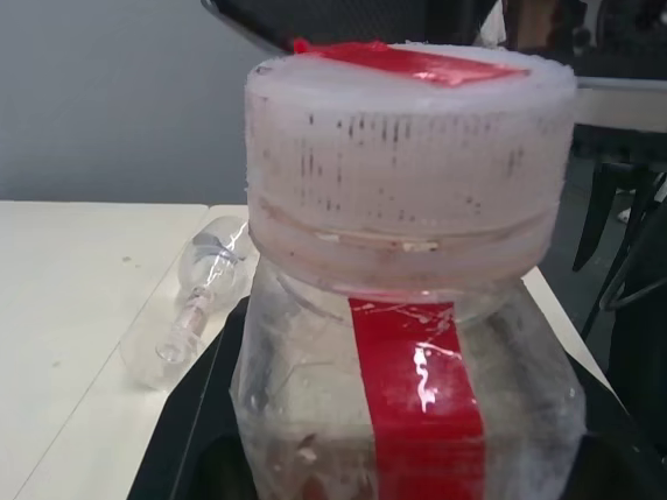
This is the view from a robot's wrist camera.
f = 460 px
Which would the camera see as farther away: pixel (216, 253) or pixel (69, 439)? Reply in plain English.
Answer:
I think pixel (216, 253).
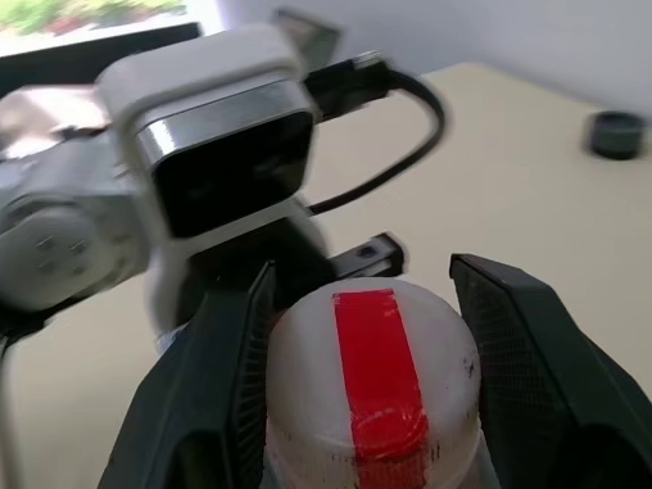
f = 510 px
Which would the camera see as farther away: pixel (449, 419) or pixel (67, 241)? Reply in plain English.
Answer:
I think pixel (67, 241).
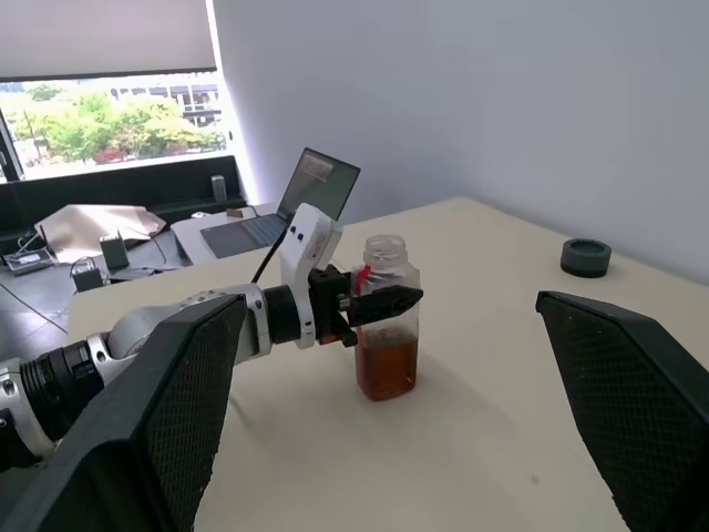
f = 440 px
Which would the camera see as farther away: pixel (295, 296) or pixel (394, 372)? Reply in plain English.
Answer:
I think pixel (394, 372).
